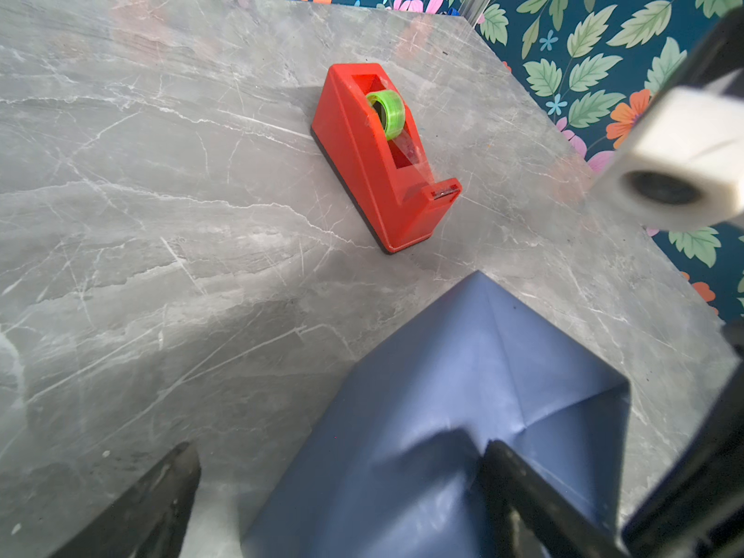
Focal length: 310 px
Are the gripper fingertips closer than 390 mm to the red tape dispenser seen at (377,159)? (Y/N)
Y

